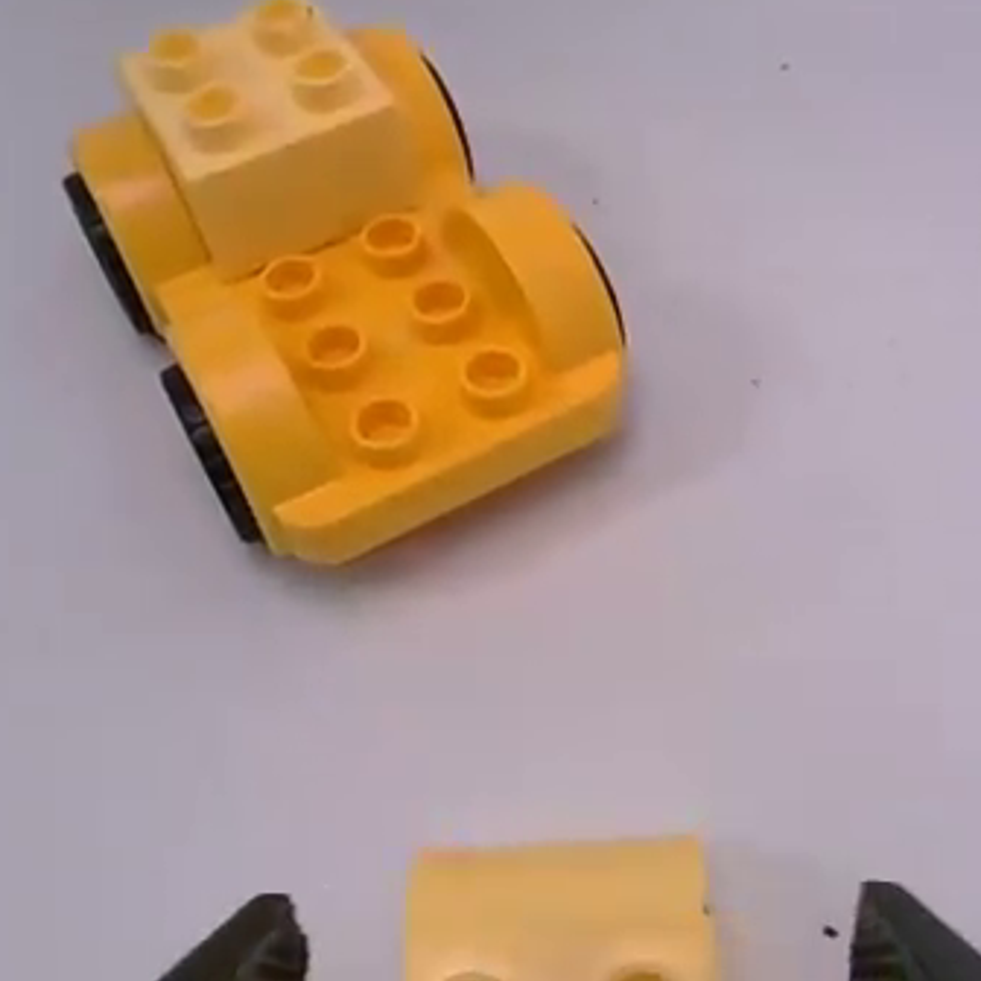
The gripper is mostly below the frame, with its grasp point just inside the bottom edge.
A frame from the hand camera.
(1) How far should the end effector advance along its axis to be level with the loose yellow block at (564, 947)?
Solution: Around 1.1 cm forward.
